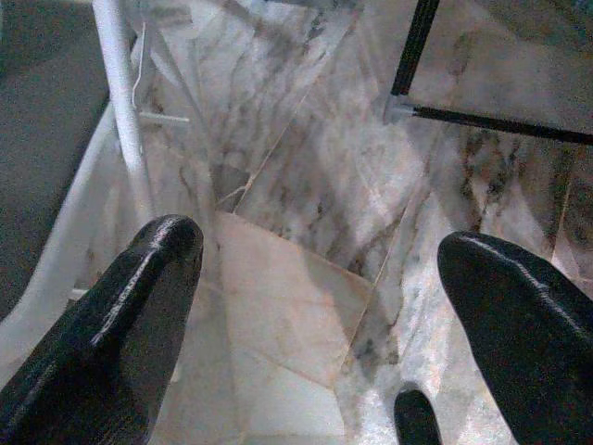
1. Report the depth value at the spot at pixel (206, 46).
878 millimeters
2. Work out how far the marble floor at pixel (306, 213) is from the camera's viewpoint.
748 millimeters
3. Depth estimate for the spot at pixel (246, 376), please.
639 millimeters
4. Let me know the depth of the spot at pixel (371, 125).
831 millimeters
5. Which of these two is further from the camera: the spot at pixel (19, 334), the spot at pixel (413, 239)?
the spot at pixel (413, 239)
